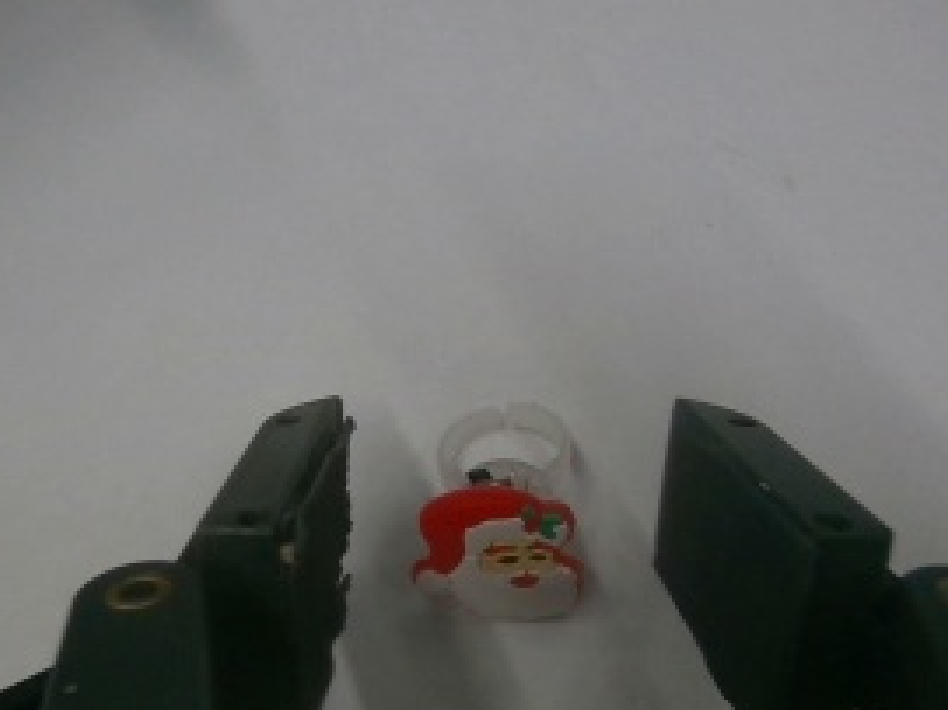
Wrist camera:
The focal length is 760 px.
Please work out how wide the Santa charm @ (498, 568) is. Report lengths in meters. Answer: 0.019 m
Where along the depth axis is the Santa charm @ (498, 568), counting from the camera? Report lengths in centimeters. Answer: 9.9 cm
